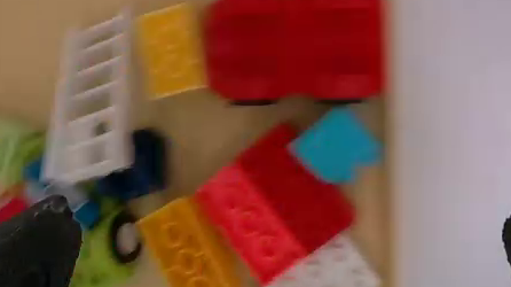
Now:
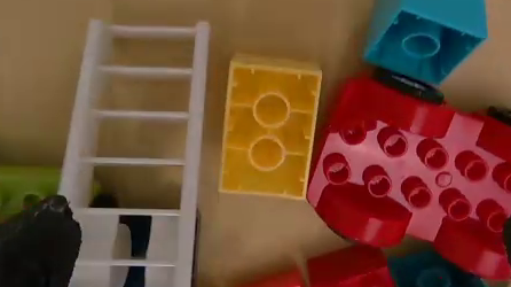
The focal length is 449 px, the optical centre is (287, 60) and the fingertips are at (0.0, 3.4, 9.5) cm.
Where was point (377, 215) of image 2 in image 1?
[255, 78]
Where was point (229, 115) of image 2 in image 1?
[145, 52]
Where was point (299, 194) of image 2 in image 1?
[204, 83]
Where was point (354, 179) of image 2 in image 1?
[233, 61]
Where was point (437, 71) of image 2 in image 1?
out of view
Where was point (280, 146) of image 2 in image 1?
[181, 58]
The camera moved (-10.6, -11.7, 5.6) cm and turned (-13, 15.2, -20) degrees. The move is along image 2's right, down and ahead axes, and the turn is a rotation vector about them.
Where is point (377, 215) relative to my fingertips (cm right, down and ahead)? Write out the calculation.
Same point in image 1: (255, 78)
Lens distortion: small
Corrected for the turn = (255, 78) rotated by (13, -15.2, 20) degrees = (144, -60)
Disparity in y = -60 - 215 = -275 px
Pixels from centre = -60 - 60 = -120 px
Depth = (focal length * move down - pixels from centre * move ahead) / disparity = (449 * (-11.7) - (-120) * 5.6) / (-275) = (-5253.3 - (-672)) / (-275) = -4581.3 / (-275) = 16.7 cm
Right of the camera = (x - centre x) * depth / focal length = (377 - 287) * 16.7 / 449 = 3.3 cm
Down from the camera = (y - centre y) * depth / focal length = (215 - 60) * 16.7 / 449 = 5.8 cm
Offset = (right, down, depth) - fingertips = (3.3, 5.8, 16.7) - (0.0, 3.4, 9.5) = (3.3, 2.4, 7.2) cm
If I closed now, would that point be between the fingertips? no
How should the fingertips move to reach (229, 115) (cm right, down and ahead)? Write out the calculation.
Same point in image 1: (145, 52)
Lens distortion: small
Corrected for the turn = (145, 52) rotated by (13, -15.2, 20) degrees = (23, -140)
Disparity in y = -140 - 115 = -255 px
Pixels from centre = -140 - 60 = -200 px
Depth = (focal length * move down - pixels from centre * move ahead) / disparity = (449 * (-11.7) - (-200) * 5.6) / (-255) = (-5253.3 - (-1120)) / (-255) = -4133.3 / (-255) = 16.2 cm
Right of the camera = (x - centre x) * depth / focal length = (229 - 287) * 16.2 / 449 = -2.1 cm
Down from the camera = (y - centre y) * depth / focal length = (115 - 60) * 16.2 / 449 = 2.0 cm
Offset = (right, down, depth) - fingertips = (-2.1, 2.0, 16.2) - (0.0, 3.4, 9.5) = (-2.1, -1.4, 6.7) cm
If I closed now, would that point be between the fingertips? no
